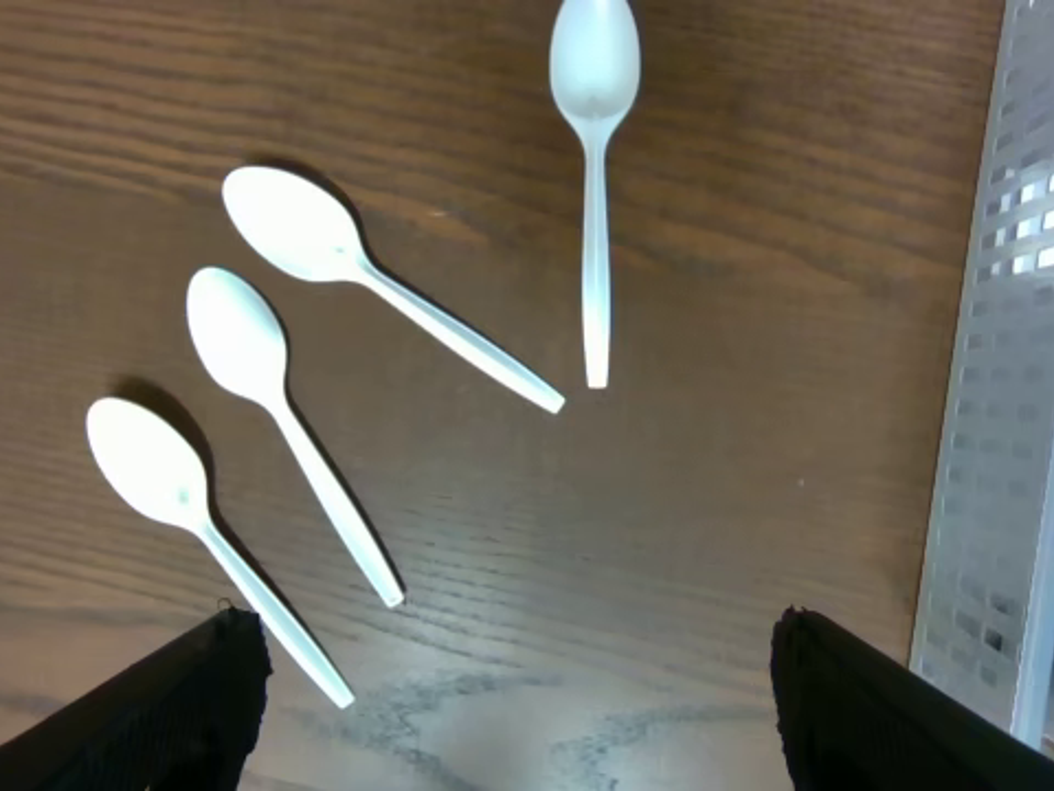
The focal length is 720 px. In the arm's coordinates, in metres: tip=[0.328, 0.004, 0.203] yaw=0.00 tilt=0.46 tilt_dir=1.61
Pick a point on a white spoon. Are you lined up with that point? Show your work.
White spoon: at (596, 47)
Spot straight below the gripper: (517, 477)
Offset right in the picture ≈ 0.031 m
Offset up in the picture ≈ 0.177 m
Picture right, in the arm's axes = (cos(yaw), sin(yaw)) = (cos(0.00), sin(0.00)) = (1.000, 0.000)
Picture up, in the arm's axes = (-sin(yaw), cos(yaw)) = (0.000, 1.000)
Move = offset right × picture right + offset up × picture up = 0.031 × (1.000, 0.000) + 0.177 × (0.000, 1.000) = (0.031, 0.177) m
Goal = tip + move = (0.328, 0.004) + (0.031, 0.177) = (0.359, 0.181) m
Distance to move = √(0.031² + 0.177²) = 0.180 m
Lined up (within 0.02 m)? 0.180 ≥ 0.02, so no
